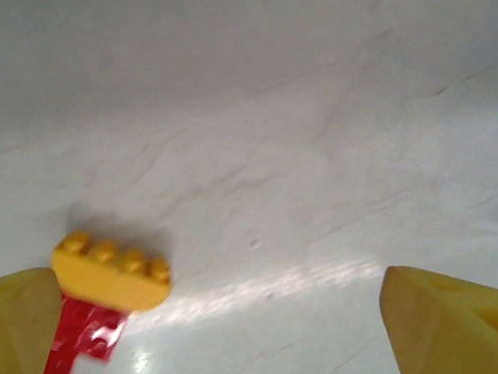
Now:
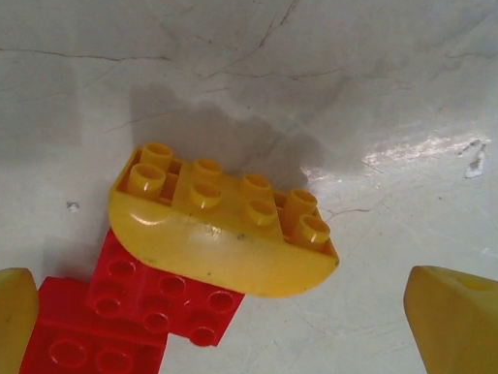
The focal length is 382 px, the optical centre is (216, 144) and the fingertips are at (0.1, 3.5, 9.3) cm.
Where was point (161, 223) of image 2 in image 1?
[79, 268]
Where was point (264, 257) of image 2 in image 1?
[133, 286]
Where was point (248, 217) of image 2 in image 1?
[125, 267]
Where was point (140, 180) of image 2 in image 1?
[69, 245]
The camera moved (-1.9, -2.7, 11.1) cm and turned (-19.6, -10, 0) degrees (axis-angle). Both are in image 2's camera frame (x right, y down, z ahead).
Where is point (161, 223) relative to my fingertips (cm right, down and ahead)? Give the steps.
Match in image 1: (79, 268)
Lens distortion: small
Without the rotation = (79, 268) rotated by (19.6, 10, 0) degrees = (156, 131)
Disparity in y = 131 - 223 = -92 px
Pixels from centre = 131 - 144 = -13 px
Depth = (focal length * move down - pixels from centre * move ahead) / disparity = (382 * (-2.7) - (-13) * 11.1) / (-92) = (-1031.4 - (-144.3)) / (-92) = -887.1 / (-92) = 9.6 cm
Right of the camera = (x - centre x) * depth / focal length = (161 - 216) * 9.6 / 382 = -1.4 cm
Down from the camera = (y - centre y) * depth / focal length = (223 - 144) * 9.6 / 382 = 2.0 cm
From the fingertips = (right, down, depth) - fingertips = (-1.4, 2.0, 9.6) - (0.1, 3.5, 9.3) = (-1.5, -1.5, 0.3) cm
Between the fingers? maybe
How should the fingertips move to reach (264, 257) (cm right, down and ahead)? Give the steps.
Match in image 1: (133, 286)
Lens distortion: small
Without the rotation = (133, 286) rotated by (19.6, 10, 0) degrees = (204, 148)
Disparity in y = 148 - 257 = -109 px
Pixels from centre = 148 - 144 = 4 px
Depth = (focal length * move down - pixels from centre * move ahead) / disparity = (382 * (-2.7) - 4 * 11.1) / (-109) = (-1031.4 - 44.4) / (-109) = -1075.8 / (-109) = 9.9 cm
Right of the camera = (x - centre x) * depth / focal length = (264 - 216) * 9.9 / 382 = 1.2 cm
Down from the camera = (y - centre y) * depth / focal length = (257 - 144) * 9.9 / 382 = 2.9 cm
From the fingertips = (right, down, depth) - fingertips = (1.2, 2.9, 9.9) - (0.1, 3.5, 9.3) = (1.1, -0.6, 0.6) cm
Between the fingers? maybe
